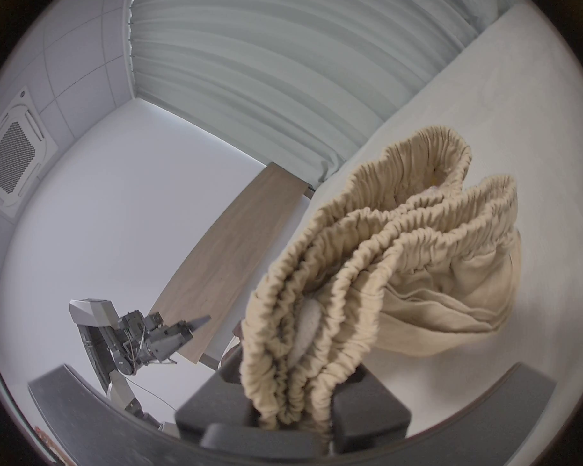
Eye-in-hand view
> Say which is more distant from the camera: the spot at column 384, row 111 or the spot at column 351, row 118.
the spot at column 351, row 118
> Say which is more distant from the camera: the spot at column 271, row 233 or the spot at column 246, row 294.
the spot at column 271, row 233
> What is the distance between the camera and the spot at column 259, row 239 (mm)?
1069 mm
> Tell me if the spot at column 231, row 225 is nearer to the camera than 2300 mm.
yes
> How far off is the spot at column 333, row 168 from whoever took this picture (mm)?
1133 mm
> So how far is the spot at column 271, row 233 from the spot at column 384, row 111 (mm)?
999 mm
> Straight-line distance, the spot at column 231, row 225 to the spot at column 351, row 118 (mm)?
980 mm
